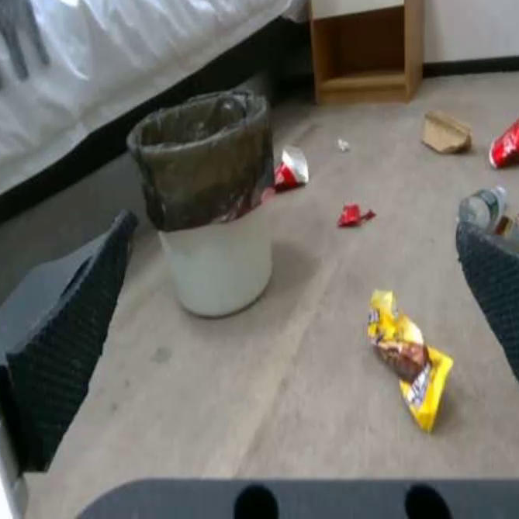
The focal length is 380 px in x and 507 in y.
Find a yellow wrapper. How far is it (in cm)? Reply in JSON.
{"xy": [392, 331], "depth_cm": 56.2}
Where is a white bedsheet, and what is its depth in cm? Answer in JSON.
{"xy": [129, 27], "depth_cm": 83.1}
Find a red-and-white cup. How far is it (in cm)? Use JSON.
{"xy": [512, 149], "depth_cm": 90.4}
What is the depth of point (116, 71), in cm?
81.7
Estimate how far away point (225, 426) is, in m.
0.52
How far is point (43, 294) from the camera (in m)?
0.09
